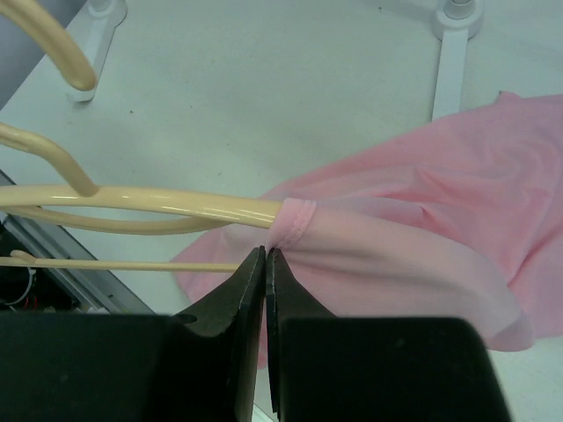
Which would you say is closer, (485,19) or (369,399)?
(369,399)

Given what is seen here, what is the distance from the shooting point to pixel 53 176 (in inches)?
21.96

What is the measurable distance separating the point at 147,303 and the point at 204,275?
0.095 metres

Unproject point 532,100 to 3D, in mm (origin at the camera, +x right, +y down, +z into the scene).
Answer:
(301, -139, 409)

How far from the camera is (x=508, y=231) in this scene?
1.231 feet

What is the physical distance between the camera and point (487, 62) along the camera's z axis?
43.4 centimetres

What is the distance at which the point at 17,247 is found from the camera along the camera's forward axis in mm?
547

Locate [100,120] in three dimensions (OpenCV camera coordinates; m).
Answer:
(-0.298, -0.159, 0.563)

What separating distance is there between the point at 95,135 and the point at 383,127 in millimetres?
449

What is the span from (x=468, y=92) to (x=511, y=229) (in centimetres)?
18.0

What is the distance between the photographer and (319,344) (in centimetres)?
3.3

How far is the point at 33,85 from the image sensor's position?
24.41 inches

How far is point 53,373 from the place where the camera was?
0.101ft

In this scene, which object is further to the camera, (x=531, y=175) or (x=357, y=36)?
(x=357, y=36)

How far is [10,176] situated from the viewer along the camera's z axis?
0.580 metres

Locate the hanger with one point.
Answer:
(176, 204)

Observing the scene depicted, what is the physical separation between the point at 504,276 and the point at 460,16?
0.319 m

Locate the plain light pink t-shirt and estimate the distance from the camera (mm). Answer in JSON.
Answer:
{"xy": [422, 202], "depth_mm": 389}
